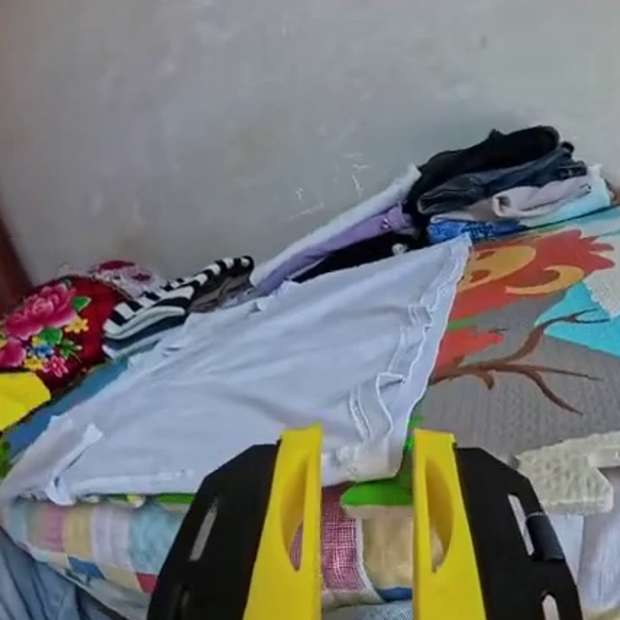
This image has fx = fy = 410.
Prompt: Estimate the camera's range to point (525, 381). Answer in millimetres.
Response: 263 millimetres

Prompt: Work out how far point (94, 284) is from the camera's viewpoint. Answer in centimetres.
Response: 159.0 centimetres

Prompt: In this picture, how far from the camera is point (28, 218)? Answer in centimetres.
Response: 199.8 centimetres

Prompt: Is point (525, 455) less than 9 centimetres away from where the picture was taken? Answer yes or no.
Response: no

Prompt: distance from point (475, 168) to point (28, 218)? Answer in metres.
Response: 2.203 metres

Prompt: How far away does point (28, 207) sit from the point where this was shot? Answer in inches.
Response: 77.9 inches

